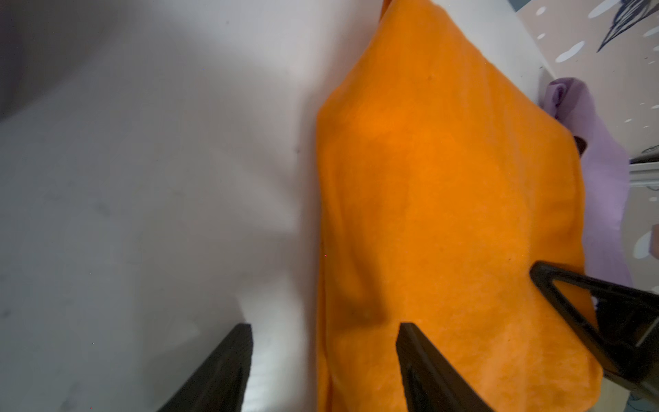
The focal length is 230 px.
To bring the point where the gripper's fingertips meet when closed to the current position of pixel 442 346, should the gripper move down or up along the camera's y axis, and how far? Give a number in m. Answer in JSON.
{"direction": "down", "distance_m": 0.025}

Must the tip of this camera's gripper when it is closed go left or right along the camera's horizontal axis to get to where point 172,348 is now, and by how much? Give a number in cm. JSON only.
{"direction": "left", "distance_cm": 5.7}

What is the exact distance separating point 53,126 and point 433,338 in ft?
0.583

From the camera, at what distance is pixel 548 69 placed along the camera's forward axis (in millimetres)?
309

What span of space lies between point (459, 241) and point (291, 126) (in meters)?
0.112

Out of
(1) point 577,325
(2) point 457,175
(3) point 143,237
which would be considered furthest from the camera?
(1) point 577,325

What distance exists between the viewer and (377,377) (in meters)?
0.102

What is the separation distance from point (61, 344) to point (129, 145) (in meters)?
0.061

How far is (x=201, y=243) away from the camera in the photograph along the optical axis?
3.55 inches

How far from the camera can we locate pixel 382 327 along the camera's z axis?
0.106 metres

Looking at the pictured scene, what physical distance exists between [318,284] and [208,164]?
0.238 feet

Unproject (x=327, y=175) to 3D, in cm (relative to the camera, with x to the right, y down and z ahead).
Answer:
(0.0, -1.1, 10.8)

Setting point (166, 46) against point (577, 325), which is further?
point (577, 325)

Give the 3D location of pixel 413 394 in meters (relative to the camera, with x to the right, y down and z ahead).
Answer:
(0.031, 0.064, 0.082)

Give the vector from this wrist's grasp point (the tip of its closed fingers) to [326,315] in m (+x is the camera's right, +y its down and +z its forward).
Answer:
(0.000, 0.000, 0.016)

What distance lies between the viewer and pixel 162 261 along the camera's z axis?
8.4cm

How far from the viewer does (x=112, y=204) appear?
0.077 metres

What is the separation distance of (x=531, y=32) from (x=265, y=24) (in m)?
0.353

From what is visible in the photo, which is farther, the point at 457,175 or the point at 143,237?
the point at 457,175

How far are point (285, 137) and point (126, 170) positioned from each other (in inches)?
2.38

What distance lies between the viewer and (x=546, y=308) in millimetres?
195

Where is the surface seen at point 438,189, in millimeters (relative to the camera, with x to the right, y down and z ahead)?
(61, -6, 124)

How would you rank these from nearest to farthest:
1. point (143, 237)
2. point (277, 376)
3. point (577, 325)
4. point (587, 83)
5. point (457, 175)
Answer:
point (143, 237)
point (277, 376)
point (457, 175)
point (577, 325)
point (587, 83)

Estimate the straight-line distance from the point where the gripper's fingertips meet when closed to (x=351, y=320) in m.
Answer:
0.016

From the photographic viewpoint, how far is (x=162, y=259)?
0.275ft

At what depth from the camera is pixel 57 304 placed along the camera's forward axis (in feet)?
0.229
